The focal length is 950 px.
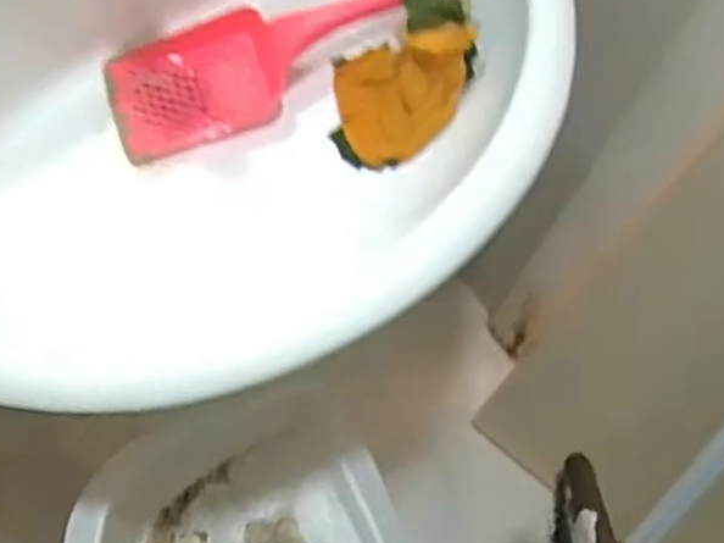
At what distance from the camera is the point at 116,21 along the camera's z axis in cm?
72.5

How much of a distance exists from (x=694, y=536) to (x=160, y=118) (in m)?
0.81

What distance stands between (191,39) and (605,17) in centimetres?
66.4

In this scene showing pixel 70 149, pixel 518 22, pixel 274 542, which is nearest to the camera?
pixel 518 22

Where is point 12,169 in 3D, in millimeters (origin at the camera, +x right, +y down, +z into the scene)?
(-247, -72, 671)

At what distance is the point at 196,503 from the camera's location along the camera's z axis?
2.732 ft

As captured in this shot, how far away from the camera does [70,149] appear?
2.287ft

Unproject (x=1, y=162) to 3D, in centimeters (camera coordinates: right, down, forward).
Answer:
(-25.4, -7.6, 66.8)

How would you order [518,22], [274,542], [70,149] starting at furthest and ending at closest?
[274,542], [70,149], [518,22]

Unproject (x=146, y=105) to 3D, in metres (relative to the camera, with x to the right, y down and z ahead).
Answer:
(-0.165, -0.127, 0.727)

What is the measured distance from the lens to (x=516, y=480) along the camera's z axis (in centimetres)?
122.0

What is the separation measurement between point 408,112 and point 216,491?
0.38m

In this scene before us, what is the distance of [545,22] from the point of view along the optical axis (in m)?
0.61

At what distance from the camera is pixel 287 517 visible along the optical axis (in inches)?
32.46

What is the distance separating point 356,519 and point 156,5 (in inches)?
18.04

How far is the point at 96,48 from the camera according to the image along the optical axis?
727 millimetres

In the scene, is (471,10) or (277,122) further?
(277,122)

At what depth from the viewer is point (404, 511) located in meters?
1.21

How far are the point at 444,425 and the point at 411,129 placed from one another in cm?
63.6

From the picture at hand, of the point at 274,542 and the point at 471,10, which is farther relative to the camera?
the point at 274,542

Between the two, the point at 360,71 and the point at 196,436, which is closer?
the point at 360,71

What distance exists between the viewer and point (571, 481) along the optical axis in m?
0.81

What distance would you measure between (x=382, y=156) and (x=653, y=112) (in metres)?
0.27
